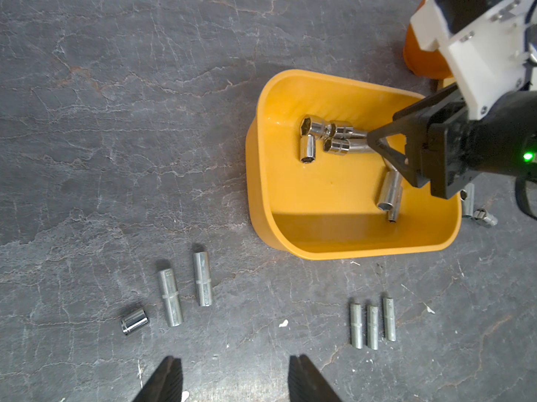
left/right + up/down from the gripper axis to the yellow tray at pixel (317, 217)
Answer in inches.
3.8 inches right / 1.4 inches down
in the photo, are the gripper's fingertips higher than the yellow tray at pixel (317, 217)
no
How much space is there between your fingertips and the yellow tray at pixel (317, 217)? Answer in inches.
around 9.0 inches
